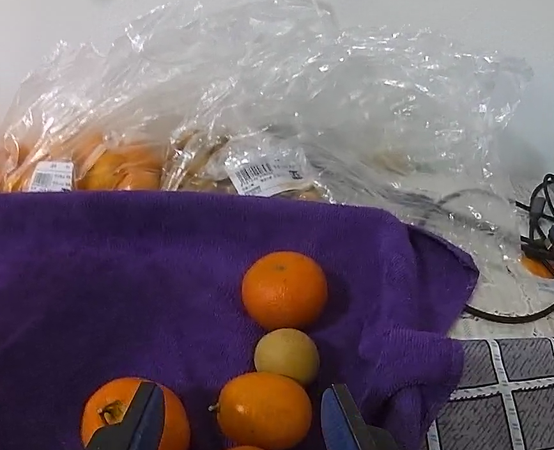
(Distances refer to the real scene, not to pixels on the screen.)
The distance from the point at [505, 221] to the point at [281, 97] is 0.19m.
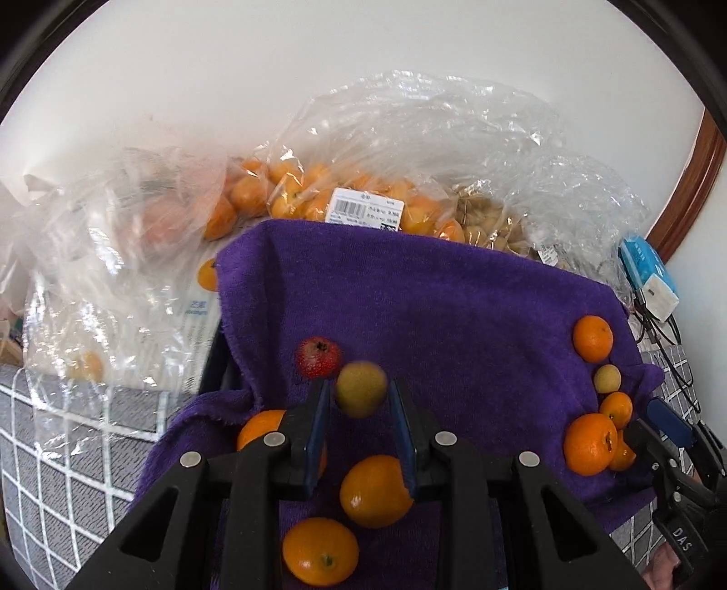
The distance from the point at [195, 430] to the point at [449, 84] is 0.28m.
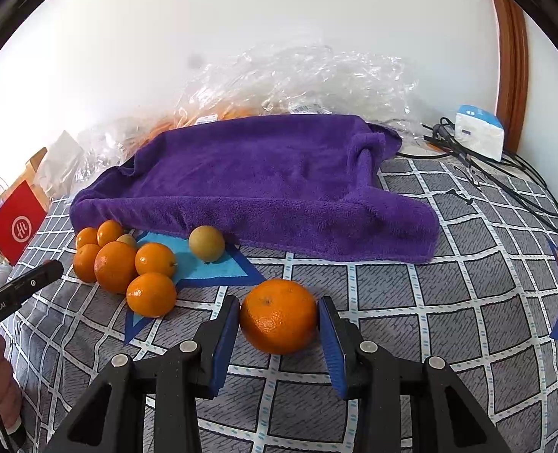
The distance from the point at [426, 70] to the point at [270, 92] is 0.32m.
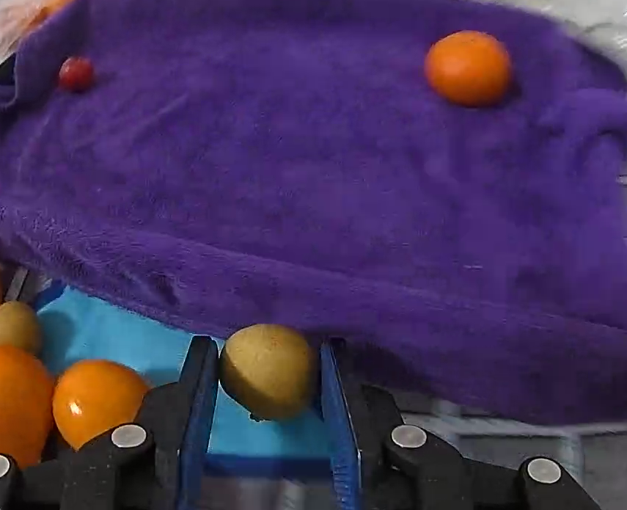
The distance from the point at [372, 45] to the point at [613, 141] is 0.15m.
